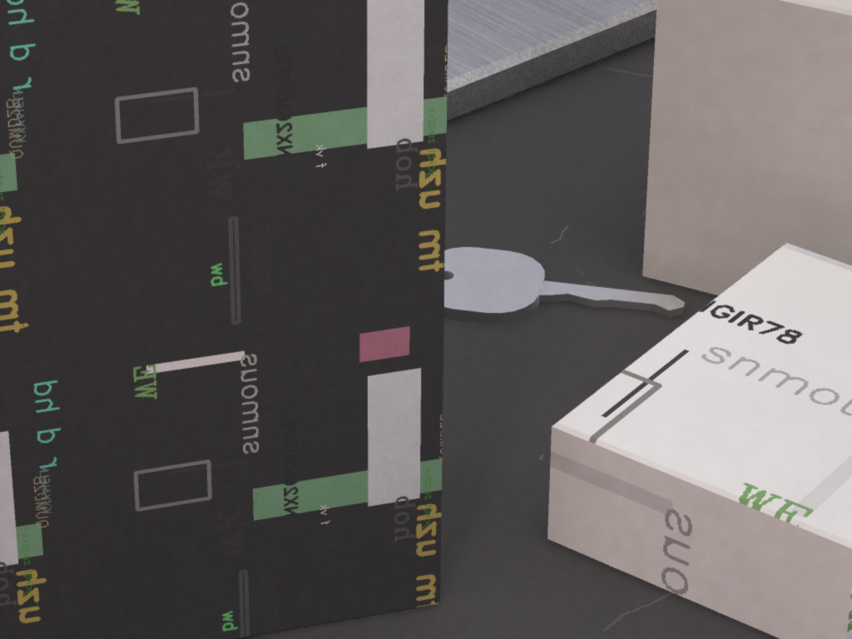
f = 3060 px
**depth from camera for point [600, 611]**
594 mm

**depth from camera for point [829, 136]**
660 mm

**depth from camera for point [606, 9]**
793 mm

